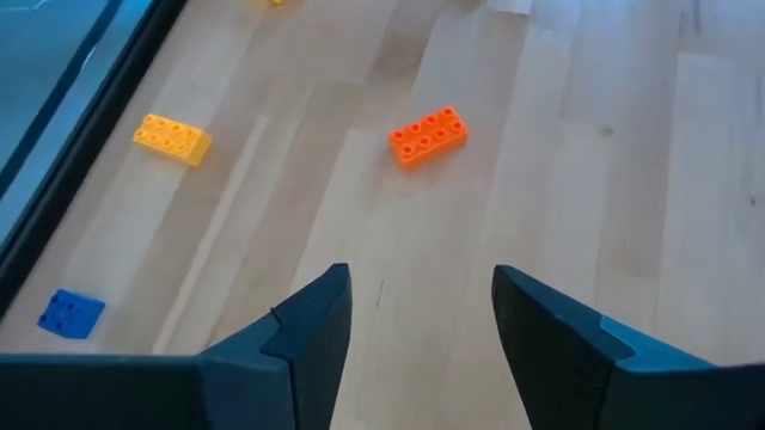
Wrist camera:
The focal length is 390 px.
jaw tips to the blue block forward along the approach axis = 16.9 cm
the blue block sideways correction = left: 27.1 cm
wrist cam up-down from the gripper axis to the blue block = down: 13.0 cm
